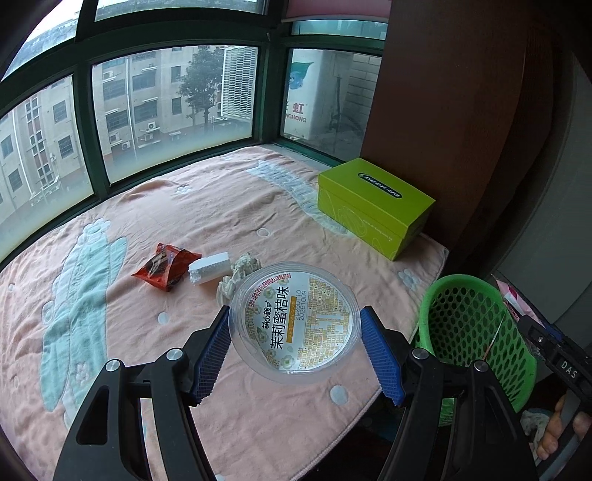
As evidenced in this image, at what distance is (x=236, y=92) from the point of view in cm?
64.0

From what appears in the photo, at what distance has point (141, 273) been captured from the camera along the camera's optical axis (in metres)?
0.290

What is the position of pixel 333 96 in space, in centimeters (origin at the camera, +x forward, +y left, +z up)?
(89.5, -18.4, 74.4)

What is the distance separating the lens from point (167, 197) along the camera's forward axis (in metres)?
0.486

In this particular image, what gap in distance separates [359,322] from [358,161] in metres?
0.456

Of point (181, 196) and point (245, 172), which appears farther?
point (245, 172)

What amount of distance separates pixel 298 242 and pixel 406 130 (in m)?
0.332

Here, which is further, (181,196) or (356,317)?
(181,196)

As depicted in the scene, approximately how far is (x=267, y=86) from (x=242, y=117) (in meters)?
0.153

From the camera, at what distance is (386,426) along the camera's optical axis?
337mm

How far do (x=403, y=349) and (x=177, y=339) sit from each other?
27.6 cm

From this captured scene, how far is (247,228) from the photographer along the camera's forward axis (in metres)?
0.426

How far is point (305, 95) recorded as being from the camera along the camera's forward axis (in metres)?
0.870

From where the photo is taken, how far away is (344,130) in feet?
3.411

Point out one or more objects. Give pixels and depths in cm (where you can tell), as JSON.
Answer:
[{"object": "white foam block", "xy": [208, 267], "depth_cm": 29.1}, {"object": "pink blanket", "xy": [207, 207], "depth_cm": 46.6}, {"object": "lime box", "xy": [374, 207], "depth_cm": 37.1}, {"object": "clear round lid", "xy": [296, 322]}, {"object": "orange wrapper", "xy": [165, 265], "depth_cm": 30.7}, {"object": "green basket", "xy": [470, 329], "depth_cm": 35.7}]

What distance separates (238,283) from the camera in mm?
271

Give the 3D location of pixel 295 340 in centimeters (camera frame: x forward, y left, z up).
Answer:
(10.8, 0.0, -4.5)
